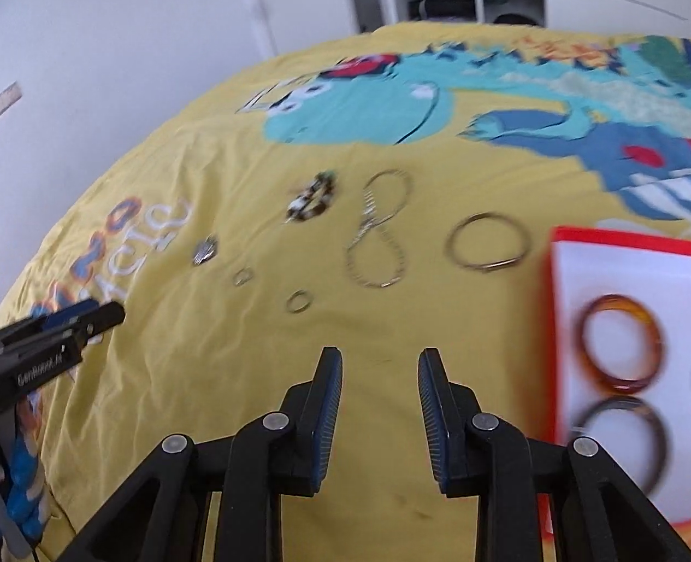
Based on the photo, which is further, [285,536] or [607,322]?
[607,322]

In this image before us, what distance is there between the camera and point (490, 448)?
0.067m

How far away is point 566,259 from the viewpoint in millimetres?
220

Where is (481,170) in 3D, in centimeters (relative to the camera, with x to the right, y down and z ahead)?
(14.0, -11.6, 31.8)

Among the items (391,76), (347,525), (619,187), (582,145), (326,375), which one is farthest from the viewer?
(391,76)

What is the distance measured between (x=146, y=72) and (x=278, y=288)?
1.812m

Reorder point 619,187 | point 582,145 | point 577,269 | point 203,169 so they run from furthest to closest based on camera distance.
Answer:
point 203,169 → point 582,145 → point 619,187 → point 577,269

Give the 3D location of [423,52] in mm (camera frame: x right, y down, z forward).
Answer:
(165, -526, 630)

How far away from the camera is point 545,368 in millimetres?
181

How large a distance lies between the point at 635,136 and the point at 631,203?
0.588 feet

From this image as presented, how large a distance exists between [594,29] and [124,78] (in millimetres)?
2173

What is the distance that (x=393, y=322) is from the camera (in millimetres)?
238

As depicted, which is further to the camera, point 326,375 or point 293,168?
point 293,168

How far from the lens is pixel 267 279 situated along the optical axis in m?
0.296

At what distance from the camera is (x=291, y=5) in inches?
60.47

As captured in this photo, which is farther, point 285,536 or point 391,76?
point 391,76

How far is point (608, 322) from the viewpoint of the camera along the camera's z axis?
18.6 centimetres

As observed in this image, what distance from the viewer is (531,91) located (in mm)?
418

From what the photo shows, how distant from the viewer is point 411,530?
146mm

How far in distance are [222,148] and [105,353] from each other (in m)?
0.372

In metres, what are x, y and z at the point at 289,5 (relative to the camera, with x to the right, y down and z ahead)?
(-0.401, -1.680, 1.542)

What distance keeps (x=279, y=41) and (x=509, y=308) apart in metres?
2.390

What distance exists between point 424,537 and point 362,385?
4.13 inches
